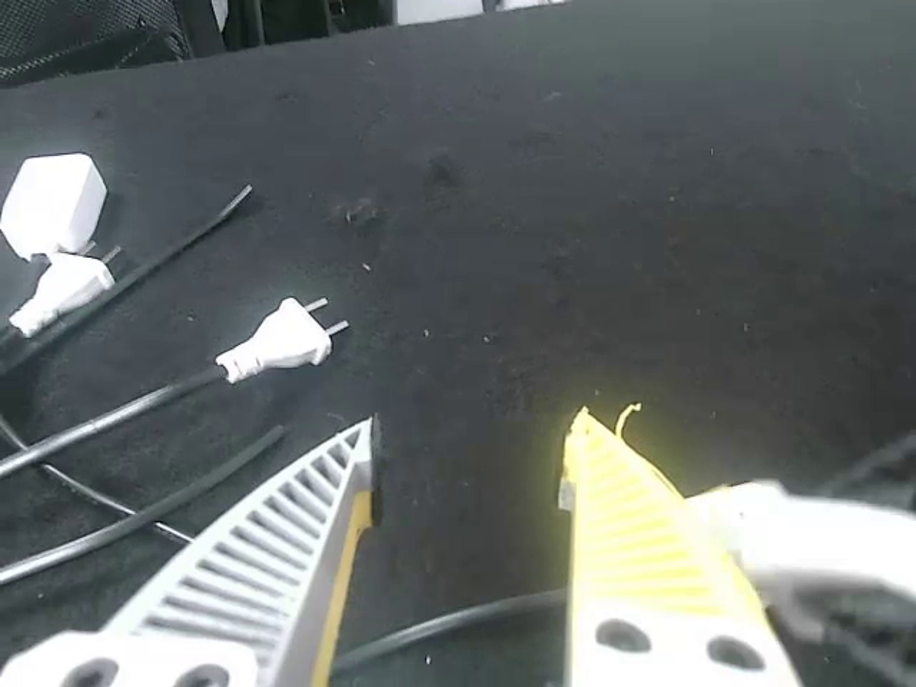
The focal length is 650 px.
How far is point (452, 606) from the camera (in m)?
0.19
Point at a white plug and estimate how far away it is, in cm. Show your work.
Position in the image: (291, 339)
Endpoints: (262, 322), (299, 365)
Apparent size = √((299 − 262)² + (365 − 322)²) = 57 px
Actual size ≈ 2.1 cm
Depth = focal length × actual size / apparent size = 650 × 2.1 / 57 = 23.9 cm
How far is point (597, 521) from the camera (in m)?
0.09
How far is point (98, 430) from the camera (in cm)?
20.5
